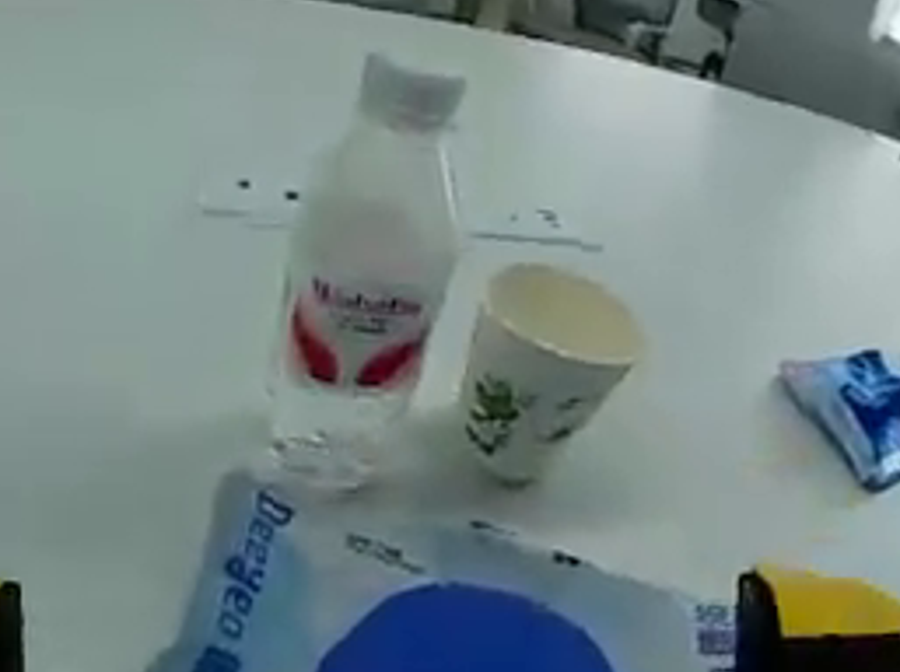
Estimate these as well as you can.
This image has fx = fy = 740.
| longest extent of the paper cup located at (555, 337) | 3.5 in. |
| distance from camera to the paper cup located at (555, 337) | 11.8 in. |
